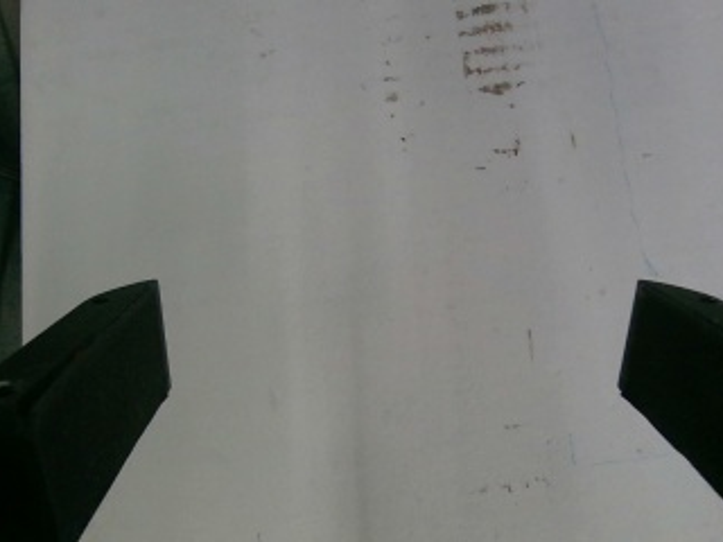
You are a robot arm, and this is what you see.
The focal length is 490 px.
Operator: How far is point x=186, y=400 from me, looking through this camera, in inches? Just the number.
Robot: 8.8
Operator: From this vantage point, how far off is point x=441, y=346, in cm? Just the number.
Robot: 23.5
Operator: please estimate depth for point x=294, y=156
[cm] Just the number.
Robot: 24.3
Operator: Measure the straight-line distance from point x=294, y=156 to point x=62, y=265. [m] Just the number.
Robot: 0.122
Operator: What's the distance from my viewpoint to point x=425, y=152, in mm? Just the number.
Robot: 248
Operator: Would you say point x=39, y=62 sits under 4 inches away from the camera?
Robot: nope
